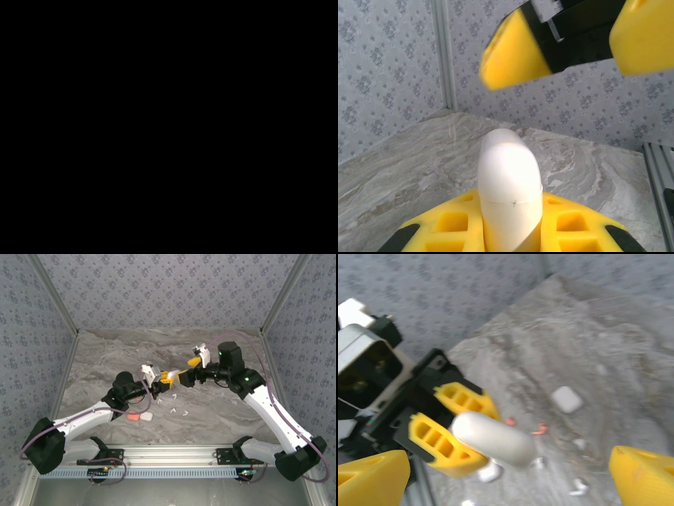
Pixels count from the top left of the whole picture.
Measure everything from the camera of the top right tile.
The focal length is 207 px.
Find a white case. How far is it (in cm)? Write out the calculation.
Location: (508, 178)
Opposite edges: (478, 190), (542, 190)
Apparent span = 542 − 478 = 64 px
Actual span ≈ 2.0 cm
Depth = focal length × actual span / apparent span = 207 × 2.0 / 64 = 6.5 cm
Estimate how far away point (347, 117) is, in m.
0.523
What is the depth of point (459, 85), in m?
0.838
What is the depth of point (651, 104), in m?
0.590
